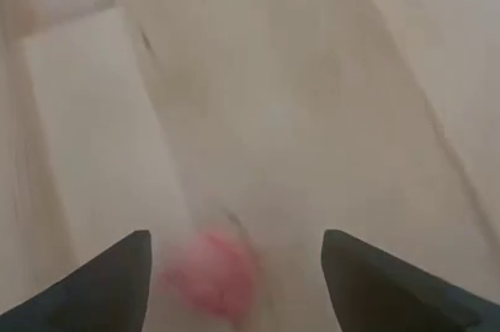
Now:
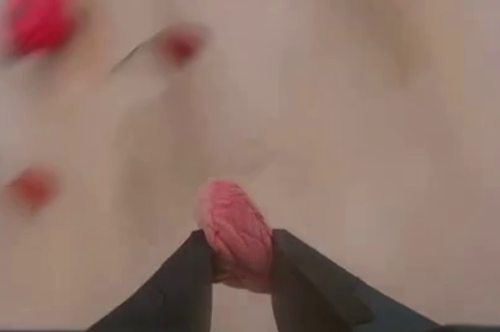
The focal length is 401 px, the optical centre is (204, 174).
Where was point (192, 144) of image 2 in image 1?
out of view
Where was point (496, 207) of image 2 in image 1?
[401, 36]
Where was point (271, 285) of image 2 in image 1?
on the gripper
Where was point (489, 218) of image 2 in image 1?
[395, 48]
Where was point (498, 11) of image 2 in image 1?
out of view
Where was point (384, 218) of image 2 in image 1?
[282, 53]
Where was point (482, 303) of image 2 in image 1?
[393, 140]
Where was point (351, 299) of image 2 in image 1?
on the gripper
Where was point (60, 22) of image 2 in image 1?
out of view
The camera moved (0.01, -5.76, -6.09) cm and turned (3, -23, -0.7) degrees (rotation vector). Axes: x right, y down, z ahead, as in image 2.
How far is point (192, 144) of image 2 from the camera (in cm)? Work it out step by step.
Match in image 1: out of view, so can't triangulate
Depth by eye ≈ 24.5 cm
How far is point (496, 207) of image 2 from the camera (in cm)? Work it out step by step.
Match in image 1: (401, 36)
Lens distortion: small
Without the rotation = (401, 36) rotated by (-3, 23, 0.7) degrees = (662, 18)
Shift in y = 18 - 207 = -189 px
Pixels from centre = 18 - 174 = -156 px
Depth = (focal length · move down - pixels from centre · move ahead) / shift = (401 · (-5.76) - (-156) · (-6.09)) / (-189) = (-2309.76 - 950.04) / (-189) = -3259.8 / (-189) = 17.2 cm
